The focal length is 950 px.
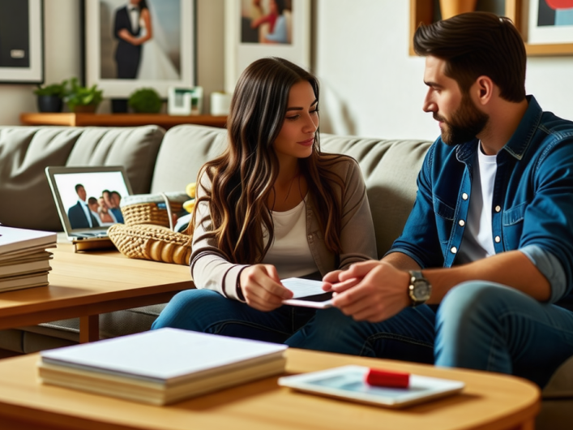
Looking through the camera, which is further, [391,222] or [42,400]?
[391,222]

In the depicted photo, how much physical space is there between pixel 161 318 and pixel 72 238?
35.0 inches

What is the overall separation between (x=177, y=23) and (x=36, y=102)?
2.79 ft

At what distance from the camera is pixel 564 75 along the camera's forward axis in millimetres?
4121

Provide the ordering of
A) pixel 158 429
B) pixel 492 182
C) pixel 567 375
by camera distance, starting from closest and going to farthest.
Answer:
pixel 158 429
pixel 567 375
pixel 492 182

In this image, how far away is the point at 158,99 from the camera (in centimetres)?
477

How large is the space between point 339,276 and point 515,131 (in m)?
0.49

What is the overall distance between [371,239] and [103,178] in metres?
1.14

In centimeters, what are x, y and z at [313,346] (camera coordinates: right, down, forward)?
(5, 25, 179)

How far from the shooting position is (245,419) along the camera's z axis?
1.13 m

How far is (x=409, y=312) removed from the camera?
184 cm

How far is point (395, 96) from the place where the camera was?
470 centimetres

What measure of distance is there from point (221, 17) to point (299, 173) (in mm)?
3051

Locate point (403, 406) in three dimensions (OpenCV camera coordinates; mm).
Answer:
(144, 236, 1173)

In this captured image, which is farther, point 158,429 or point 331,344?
point 331,344

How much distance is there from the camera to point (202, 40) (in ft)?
16.7

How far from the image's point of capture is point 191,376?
3.99 feet

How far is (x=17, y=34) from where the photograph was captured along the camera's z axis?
448cm

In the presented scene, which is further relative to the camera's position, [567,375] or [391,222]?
[391,222]

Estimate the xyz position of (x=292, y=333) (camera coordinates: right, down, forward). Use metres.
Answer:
(0.01, 0.26, 2.10)

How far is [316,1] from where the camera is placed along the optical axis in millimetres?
5043

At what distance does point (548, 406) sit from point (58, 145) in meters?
2.19

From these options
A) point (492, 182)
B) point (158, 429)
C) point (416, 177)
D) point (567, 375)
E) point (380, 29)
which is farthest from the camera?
point (380, 29)
